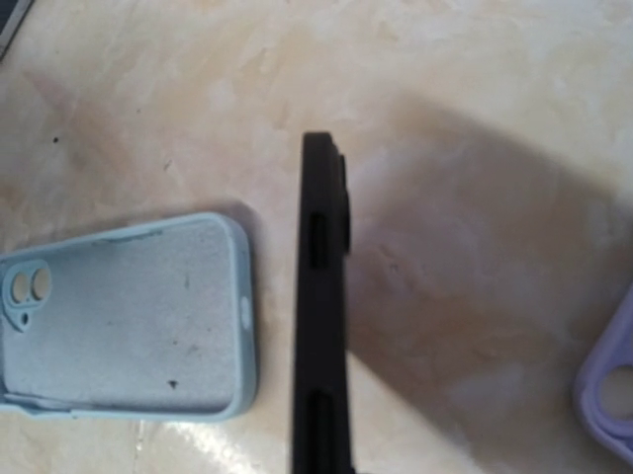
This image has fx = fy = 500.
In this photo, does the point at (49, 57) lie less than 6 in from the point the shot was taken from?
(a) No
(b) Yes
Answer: a
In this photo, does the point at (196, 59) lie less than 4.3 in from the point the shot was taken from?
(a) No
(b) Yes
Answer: a
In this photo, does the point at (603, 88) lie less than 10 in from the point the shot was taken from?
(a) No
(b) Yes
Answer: b
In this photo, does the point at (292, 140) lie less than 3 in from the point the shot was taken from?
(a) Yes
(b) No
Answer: b
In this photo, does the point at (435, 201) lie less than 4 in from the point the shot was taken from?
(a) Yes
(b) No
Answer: b
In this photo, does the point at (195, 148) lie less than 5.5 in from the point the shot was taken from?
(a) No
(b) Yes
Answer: a
